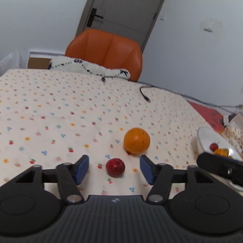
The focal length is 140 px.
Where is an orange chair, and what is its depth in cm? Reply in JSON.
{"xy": [105, 50], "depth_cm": 79.8}
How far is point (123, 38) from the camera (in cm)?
79.8
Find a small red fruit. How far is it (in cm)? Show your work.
Pixel: (115, 167)
Endpoints: (105, 168), (125, 168)
Size in the image = 125 - 105 = 20 px
Physical size ≈ 2.5 cm
Depth = focal length · physical size / size in the image = 140 · 2.5 / 20 = 17.5 cm
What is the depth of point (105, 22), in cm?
125.9
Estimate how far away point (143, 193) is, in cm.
16.7
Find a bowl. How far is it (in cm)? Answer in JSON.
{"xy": [202, 133], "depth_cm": 30.5}
